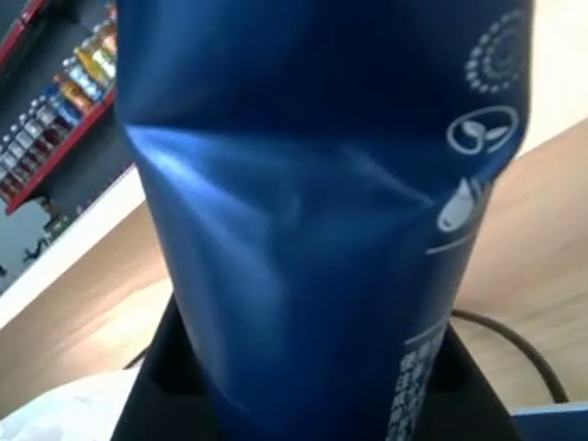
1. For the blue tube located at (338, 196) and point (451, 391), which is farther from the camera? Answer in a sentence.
Of the blue tube located at (338, 196) and point (451, 391), the one sitting further away is point (451, 391).
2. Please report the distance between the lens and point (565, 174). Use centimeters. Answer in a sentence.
The estimated depth of point (565, 174) from the camera is 36 cm.
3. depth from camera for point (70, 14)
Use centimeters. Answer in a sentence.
Measured from the camera, point (70, 14) is 211 cm away.
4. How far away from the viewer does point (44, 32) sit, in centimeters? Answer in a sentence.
Along the camera's viewing axis, point (44, 32) is 217 cm out.
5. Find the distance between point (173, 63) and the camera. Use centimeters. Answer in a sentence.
Point (173, 63) lies at roughly 5 cm from the camera.
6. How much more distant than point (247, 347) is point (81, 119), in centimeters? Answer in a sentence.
Compared with point (247, 347), point (81, 119) is farther from the lens by 210 cm.
